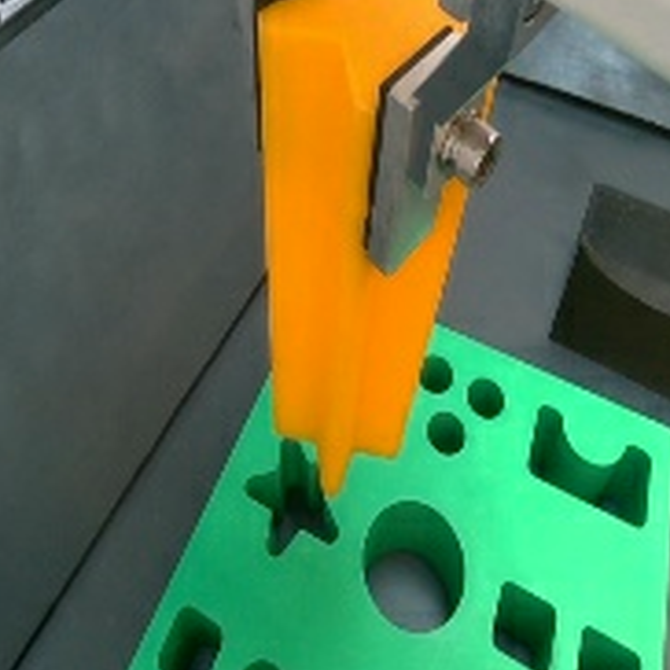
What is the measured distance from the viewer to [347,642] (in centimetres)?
28.9

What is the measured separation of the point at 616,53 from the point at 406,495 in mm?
416

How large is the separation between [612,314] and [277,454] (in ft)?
0.778

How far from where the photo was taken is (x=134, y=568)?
356 mm

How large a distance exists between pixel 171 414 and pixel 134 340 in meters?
0.047

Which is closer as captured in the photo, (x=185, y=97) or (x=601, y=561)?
(x=601, y=561)

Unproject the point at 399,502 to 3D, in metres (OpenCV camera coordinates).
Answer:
(0.035, 0.069, 0.324)

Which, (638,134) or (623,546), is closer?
(623,546)

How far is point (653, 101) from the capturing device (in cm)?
54.2

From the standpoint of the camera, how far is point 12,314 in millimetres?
334

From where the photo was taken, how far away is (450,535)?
12.62 inches

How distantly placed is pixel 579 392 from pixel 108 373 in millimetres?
296

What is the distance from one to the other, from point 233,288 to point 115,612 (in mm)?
187

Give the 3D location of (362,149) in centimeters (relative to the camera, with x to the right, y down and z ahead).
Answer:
(0.6, -3.1, 12.6)

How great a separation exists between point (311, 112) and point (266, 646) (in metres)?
0.219

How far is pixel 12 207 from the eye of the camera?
0.338 meters

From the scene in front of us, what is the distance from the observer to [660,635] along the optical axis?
293 mm

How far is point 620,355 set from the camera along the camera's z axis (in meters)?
0.415

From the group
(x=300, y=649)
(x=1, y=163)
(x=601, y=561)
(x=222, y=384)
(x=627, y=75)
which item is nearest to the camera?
(x=300, y=649)

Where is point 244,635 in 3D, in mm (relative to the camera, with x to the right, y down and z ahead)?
(-45, 112, 290)

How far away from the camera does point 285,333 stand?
18.1 cm

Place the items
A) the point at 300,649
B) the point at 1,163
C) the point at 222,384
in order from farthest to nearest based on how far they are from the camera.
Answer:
the point at 222,384 → the point at 1,163 → the point at 300,649

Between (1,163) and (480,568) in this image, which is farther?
(1,163)
